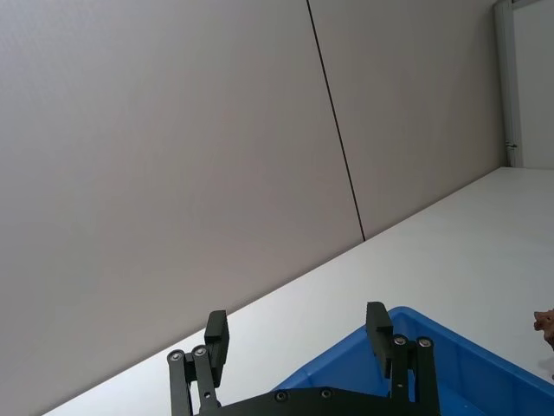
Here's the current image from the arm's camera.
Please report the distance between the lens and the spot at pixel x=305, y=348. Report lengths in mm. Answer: Approximately 421 mm.
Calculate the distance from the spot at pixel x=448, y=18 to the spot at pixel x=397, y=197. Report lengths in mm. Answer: Approximately 354 mm.
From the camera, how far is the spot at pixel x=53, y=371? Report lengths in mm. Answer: Approximately 428 mm.
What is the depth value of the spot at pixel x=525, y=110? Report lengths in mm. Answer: Approximately 690 mm.
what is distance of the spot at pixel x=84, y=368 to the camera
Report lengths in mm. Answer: Approximately 445 mm.
